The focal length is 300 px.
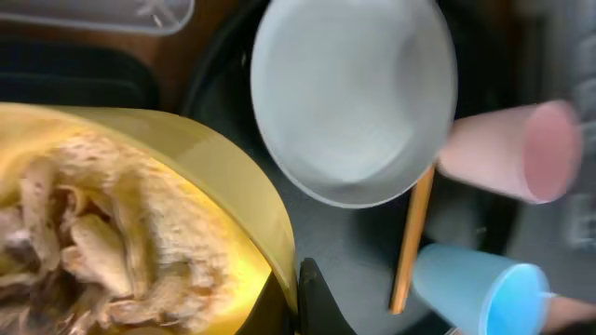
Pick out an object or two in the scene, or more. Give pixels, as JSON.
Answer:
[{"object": "small yellow bowl", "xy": [237, 196]}]

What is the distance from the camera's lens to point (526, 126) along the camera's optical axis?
214 millimetres

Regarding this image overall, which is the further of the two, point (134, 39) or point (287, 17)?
point (287, 17)

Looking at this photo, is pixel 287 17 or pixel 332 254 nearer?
pixel 287 17

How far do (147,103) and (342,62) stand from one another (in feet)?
0.483

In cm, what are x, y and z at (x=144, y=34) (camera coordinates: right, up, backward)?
(-9.6, 8.3, -18.7)

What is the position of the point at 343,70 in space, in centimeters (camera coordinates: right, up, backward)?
(3.6, 7.9, -24.4)

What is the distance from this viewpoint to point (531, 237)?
1.107 ft

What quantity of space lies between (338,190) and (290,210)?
44 millimetres

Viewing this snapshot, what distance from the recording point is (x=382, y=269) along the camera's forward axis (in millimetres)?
284

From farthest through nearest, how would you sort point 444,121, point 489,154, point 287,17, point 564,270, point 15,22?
point 564,270 → point 444,121 → point 489,154 → point 287,17 → point 15,22

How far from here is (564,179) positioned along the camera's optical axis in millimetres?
245

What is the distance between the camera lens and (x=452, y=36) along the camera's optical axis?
28.6 cm

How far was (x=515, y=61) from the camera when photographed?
0.329 m

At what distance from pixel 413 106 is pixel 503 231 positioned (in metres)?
0.187

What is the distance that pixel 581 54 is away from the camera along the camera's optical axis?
28.3 cm

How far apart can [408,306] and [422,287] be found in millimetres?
33

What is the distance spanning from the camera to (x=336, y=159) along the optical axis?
25.0 centimetres
